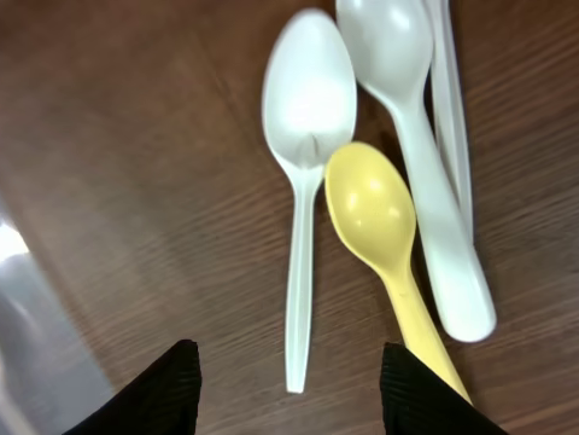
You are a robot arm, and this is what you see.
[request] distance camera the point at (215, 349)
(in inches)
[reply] 7.6 in
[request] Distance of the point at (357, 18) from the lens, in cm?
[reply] 14.4 cm
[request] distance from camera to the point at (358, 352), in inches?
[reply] 7.2 in
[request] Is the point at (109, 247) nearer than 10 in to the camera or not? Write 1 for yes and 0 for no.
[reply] 1
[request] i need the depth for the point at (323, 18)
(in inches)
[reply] 5.6 in
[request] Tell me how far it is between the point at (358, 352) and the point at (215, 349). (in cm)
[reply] 7.0 cm
